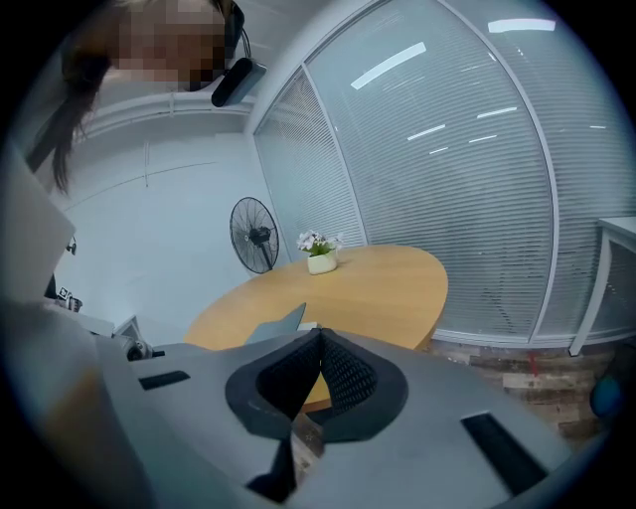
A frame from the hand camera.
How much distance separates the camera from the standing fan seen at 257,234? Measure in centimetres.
142

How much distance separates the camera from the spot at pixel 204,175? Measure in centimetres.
137

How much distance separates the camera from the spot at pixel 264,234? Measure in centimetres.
145

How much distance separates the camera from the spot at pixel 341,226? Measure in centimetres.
112

